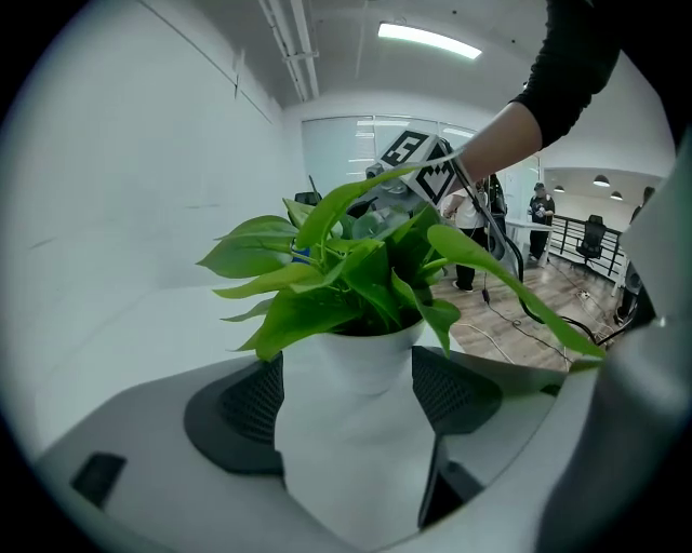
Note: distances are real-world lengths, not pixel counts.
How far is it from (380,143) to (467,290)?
2258 mm

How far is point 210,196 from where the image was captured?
728mm

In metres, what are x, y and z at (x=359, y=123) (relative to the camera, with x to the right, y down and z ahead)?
(0.172, -2.134, 1.795)

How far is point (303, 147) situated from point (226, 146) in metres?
1.449

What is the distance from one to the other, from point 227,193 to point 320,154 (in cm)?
161.8

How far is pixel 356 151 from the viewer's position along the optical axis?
77.36 inches

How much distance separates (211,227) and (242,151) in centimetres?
75.1

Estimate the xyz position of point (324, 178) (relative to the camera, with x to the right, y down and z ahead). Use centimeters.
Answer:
(-31.4, -137.1, 209.6)

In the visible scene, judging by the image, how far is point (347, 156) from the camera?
1984 millimetres

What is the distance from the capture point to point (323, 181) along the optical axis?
83.23 inches

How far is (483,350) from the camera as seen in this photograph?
2.884 ft

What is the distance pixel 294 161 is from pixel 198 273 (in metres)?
2.023

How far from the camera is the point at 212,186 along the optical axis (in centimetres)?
73.6

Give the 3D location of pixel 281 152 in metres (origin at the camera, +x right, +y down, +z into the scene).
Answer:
(-0.863, -1.623, 1.770)

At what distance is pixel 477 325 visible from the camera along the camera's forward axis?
111.2cm

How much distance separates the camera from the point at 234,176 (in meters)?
0.931

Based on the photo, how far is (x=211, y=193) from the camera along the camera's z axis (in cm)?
73.5
